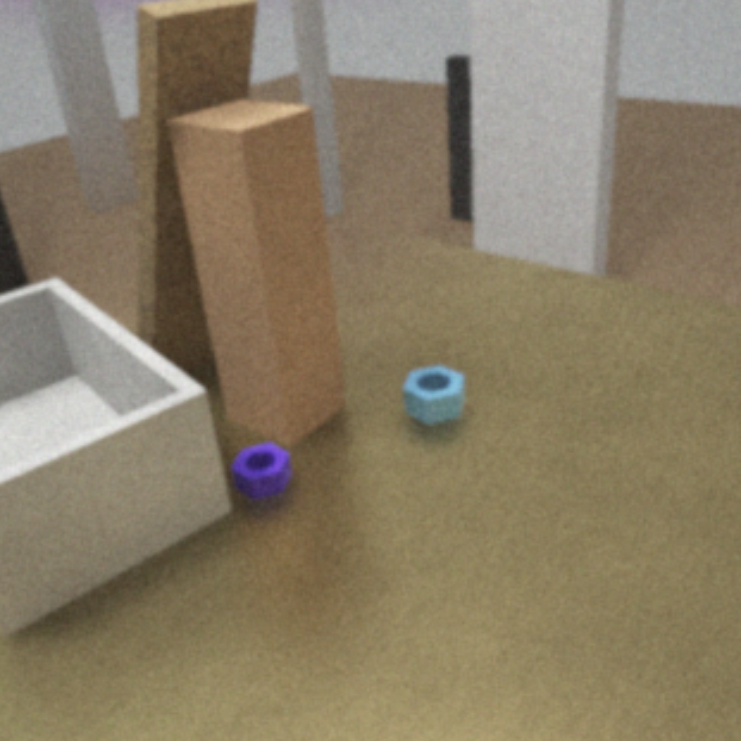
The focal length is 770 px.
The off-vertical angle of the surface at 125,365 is 1°.
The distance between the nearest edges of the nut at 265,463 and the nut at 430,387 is 8.0 cm.
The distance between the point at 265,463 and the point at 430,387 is 11.0 cm.
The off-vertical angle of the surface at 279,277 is 0°.
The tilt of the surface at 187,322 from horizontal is 70°.
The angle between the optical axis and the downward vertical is 59°.
